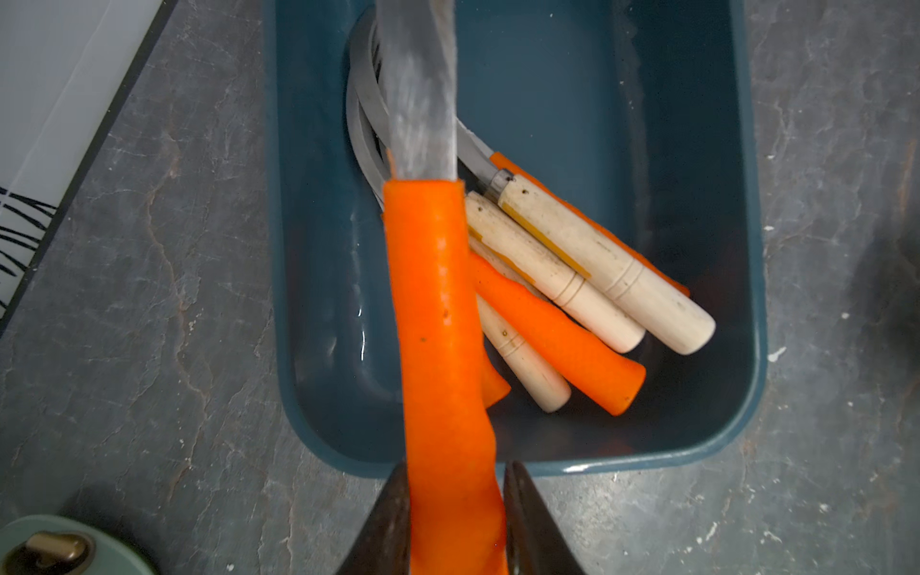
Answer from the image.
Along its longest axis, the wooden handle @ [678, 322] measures 12.7 cm.
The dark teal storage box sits 23.1 cm from the camera.
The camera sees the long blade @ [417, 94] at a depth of 6.2 cm.
